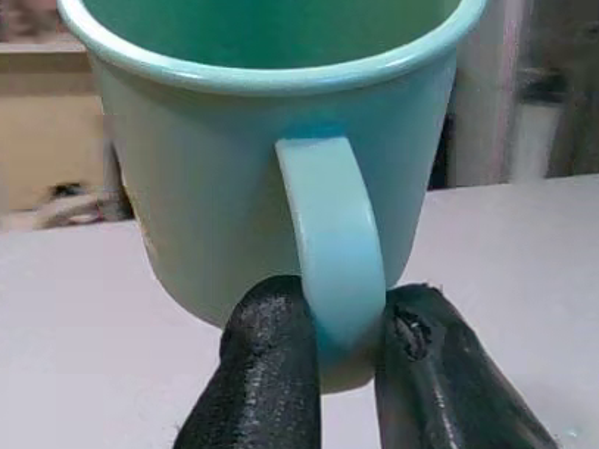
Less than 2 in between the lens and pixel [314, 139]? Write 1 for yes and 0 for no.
0
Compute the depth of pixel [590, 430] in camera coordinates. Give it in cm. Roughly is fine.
40 cm
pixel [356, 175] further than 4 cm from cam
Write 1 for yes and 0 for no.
1
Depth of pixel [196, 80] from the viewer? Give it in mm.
89 mm
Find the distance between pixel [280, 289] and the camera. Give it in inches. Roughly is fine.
3 in
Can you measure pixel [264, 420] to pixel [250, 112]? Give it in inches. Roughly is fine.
2 in
